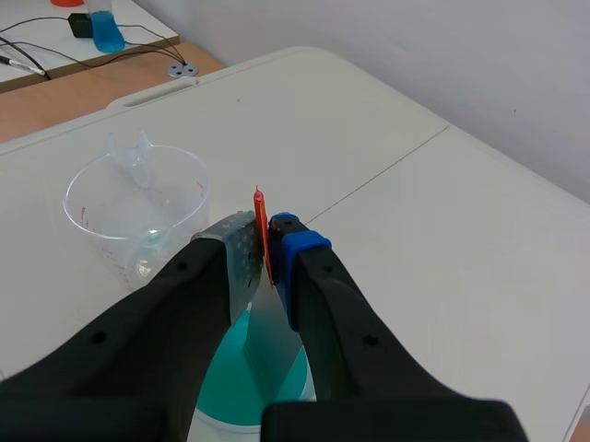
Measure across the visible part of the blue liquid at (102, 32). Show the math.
Actual span ≈ 6.2 cm
Opposite edges: (93, 36), (117, 28)
Apparent span = √((117 - 93)² + (36 - 28)²) = 25 px
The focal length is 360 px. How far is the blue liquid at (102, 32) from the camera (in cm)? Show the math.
Distance from the camera = focal length · actual span / apparent span = 360 · 6.2 / 25 = 89.3 cm
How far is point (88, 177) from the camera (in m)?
0.255
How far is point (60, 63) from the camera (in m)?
0.830
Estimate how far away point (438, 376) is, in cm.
27.3
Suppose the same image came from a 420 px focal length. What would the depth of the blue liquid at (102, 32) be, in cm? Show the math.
Distance from the camera = focal length · actual span / apparent span = 420 · 6.2 / 25 = 104.2 cm
